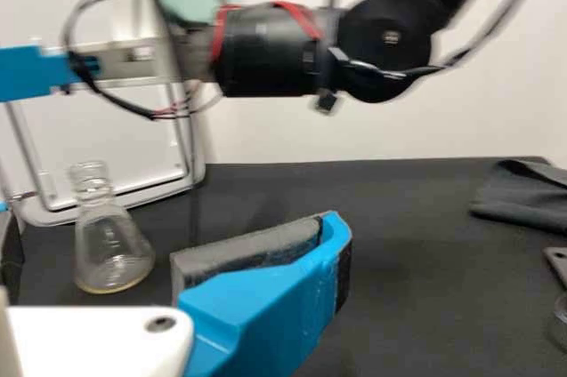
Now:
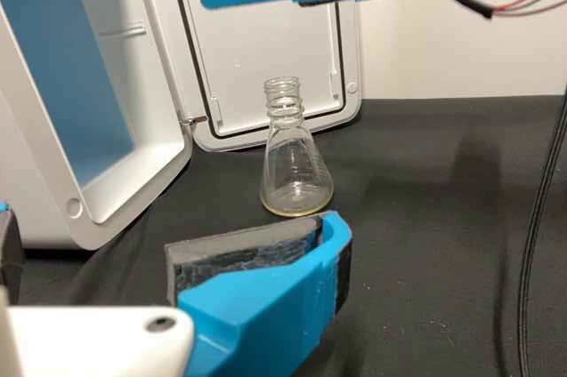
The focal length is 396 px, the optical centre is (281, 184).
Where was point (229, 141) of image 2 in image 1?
[64, 215]
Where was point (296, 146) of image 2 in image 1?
[110, 223]
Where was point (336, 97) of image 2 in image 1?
[178, 166]
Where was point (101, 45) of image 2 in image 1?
out of view
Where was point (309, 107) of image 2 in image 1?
[151, 176]
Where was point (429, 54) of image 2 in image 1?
[263, 125]
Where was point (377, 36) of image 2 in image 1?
[217, 109]
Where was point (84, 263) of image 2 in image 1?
out of view
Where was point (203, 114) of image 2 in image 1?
[32, 189]
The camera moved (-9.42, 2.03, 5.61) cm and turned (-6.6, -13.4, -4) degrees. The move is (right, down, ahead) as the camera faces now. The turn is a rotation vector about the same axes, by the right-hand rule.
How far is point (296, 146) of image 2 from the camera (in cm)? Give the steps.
In image 1: (110, 223)
Lens distortion: small
Corrected for the turn = (110, 223) rotated by (6.6, 13.4, 4) degrees = (211, 168)
Disparity in x = 211 - 296 = -85 px
Pixels from centre = 211 - 281 = -70 px
Depth = (focal length * move right - pixels from centre * move ahead) / disparity = (396 * (-9.42) - (-70) * 5.61) / (-85) = (-3730.32 - (-392.7)) / (-85) = -3337.62 / (-85) = 39.3 cm
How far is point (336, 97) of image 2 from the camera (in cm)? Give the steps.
In image 1: (178, 166)
Lens distortion: small
Corrected for the turn = (178, 166) rotated by (6.6, 13.4, 4) degrees = (275, 117)
Disparity in x = 275 - 336 = -61 px
Pixels from centre = 275 - 281 = -6 px
Depth = (focal length * move right - pixels from centre * move ahead) / disparity = (396 * (-9.42) - (-6) * 5.61) / (-61) = (-3730.32 - (-33.66)) / (-61) = -3696.66 / (-61) = 60.6 cm
